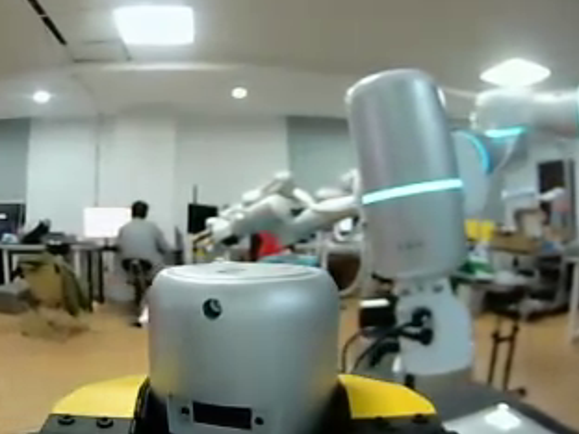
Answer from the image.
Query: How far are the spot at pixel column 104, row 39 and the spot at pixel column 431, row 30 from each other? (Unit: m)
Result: 2.80 m.
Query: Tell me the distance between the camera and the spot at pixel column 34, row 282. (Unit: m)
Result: 2.87 m.
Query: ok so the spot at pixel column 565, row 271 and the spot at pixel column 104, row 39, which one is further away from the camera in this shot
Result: The spot at pixel column 565, row 271.
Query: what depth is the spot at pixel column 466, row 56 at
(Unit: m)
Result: 3.35 m.
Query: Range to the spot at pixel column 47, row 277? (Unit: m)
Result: 2.86 m.
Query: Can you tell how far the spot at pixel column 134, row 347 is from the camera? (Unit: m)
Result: 2.95 m.
